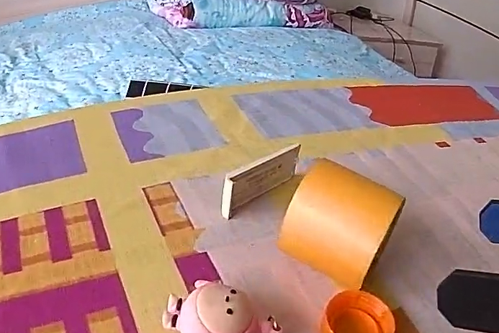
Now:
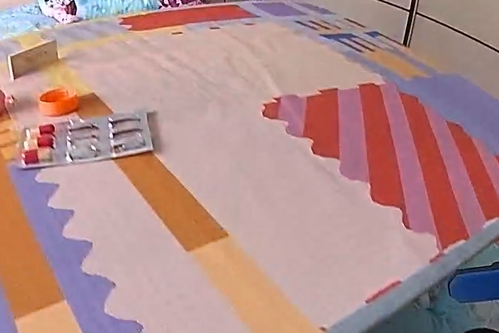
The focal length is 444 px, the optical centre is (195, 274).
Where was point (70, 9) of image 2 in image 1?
[186, 12]
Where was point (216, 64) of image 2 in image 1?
out of view
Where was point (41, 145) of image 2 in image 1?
out of view
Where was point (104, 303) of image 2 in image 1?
out of view
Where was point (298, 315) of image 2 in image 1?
out of view
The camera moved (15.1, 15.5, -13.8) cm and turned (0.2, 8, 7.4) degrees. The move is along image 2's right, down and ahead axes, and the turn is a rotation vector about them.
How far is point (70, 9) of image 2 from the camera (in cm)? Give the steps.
Match in image 1: (186, 12)
Lens distortion: too large to triangulate
Estimated depth ≈ 136.3 cm
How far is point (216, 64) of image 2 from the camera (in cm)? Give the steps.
Match in image 1: out of view, so can't triangulate
Estimated depth ≈ 38.2 cm
